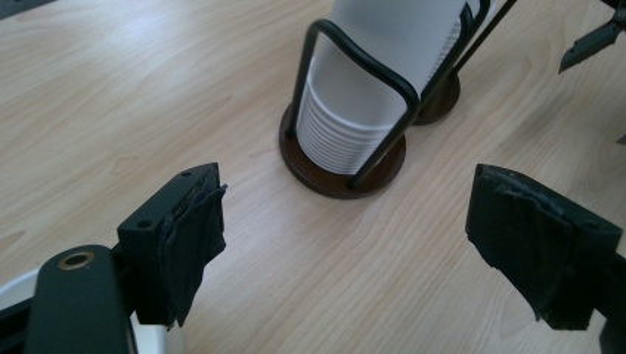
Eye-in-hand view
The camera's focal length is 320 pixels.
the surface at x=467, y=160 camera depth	29.0 centimetres
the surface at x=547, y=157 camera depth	30.5 centimetres
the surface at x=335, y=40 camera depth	14.7 centimetres
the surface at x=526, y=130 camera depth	31.7 centimetres
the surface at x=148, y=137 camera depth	25.4 centimetres
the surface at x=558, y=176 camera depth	29.7 centimetres
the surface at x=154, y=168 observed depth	24.3 centimetres
